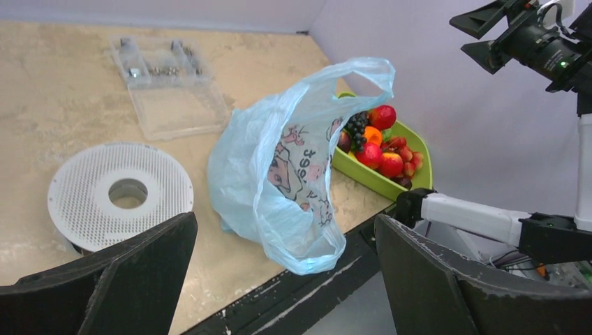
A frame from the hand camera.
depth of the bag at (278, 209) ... 51.1cm
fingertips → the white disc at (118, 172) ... 43.8cm
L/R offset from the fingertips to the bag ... left by 3.0cm
